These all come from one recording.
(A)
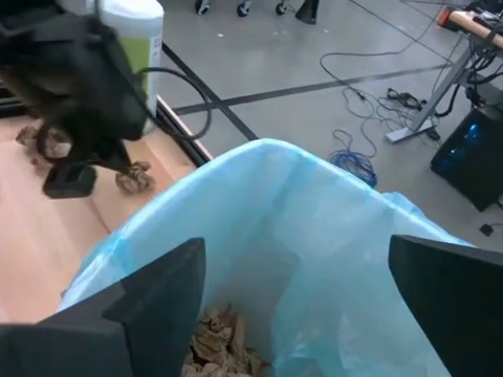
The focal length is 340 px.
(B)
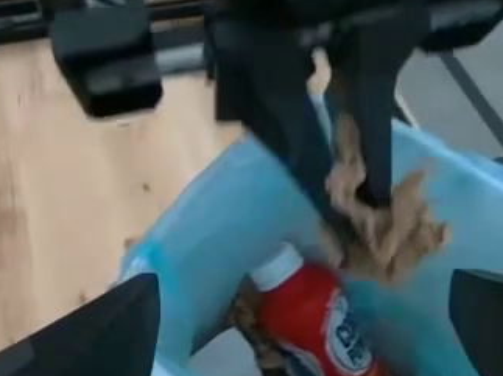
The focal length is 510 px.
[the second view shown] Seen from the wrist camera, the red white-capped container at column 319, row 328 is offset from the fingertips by 0.036 metres to the right.
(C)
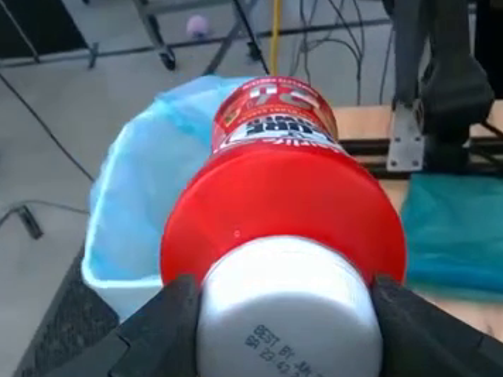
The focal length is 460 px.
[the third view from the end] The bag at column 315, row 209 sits 0.129 metres from the gripper's fingertips.
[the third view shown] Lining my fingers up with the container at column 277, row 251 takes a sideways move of 0.004 metres to the left.
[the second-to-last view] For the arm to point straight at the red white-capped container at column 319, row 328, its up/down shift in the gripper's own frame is 0.161 metres down.
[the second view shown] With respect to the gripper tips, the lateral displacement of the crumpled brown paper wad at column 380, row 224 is 0.036 metres to the right.
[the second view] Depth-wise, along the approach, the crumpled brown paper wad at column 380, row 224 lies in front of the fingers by 0.079 metres.
